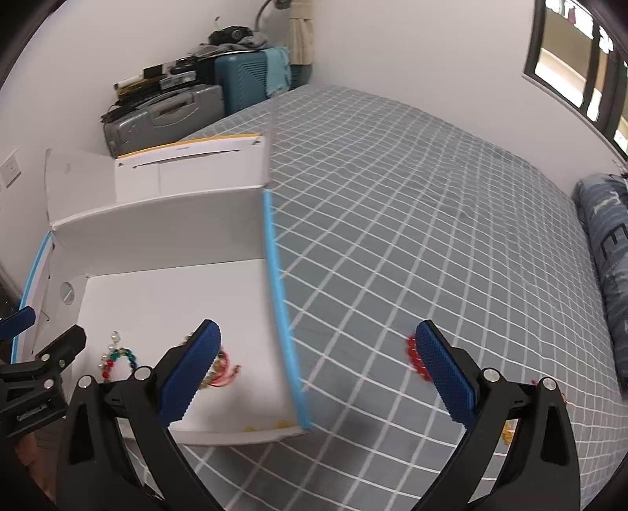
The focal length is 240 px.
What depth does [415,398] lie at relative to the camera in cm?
22.7

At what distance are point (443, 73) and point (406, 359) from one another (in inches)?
41.51

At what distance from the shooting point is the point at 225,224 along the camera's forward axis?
269mm

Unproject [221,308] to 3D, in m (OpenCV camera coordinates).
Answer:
(-0.121, 0.064, 0.276)

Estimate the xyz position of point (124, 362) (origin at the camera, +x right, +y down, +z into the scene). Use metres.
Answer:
(-0.242, 0.131, 0.203)

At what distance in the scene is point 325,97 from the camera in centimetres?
86.2

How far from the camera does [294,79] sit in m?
0.98

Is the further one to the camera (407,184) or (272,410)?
(407,184)

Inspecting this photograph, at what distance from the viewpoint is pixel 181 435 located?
16.3 centimetres

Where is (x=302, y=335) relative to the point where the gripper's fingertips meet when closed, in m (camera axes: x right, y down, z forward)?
(-0.021, 0.055, 0.141)

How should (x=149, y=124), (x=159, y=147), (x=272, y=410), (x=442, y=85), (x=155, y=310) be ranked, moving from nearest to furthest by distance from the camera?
1. (x=272, y=410)
2. (x=155, y=310)
3. (x=159, y=147)
4. (x=149, y=124)
5. (x=442, y=85)

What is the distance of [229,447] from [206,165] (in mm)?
463

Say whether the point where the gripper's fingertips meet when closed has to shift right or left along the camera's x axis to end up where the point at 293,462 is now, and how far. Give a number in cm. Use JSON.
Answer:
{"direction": "left", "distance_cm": 2.8}

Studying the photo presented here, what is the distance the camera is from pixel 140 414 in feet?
0.14

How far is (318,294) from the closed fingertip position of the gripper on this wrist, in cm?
18.0

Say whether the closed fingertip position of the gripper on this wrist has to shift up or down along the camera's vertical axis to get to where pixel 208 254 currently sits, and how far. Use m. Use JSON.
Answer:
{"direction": "up", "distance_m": 0.039}

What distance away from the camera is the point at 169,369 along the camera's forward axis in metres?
0.07

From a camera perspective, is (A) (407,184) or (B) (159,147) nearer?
(B) (159,147)

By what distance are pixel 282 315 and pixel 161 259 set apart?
0.23 metres

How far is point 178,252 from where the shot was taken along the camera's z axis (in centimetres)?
28.3

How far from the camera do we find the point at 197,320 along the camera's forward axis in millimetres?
260

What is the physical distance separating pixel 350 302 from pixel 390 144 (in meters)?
0.58

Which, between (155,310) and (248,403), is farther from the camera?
(155,310)

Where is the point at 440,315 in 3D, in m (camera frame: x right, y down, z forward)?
(0.172, 0.084, 0.308)

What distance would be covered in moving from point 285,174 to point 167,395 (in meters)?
0.50

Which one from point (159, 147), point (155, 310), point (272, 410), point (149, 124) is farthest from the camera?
point (149, 124)

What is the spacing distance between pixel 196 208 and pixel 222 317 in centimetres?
13.1
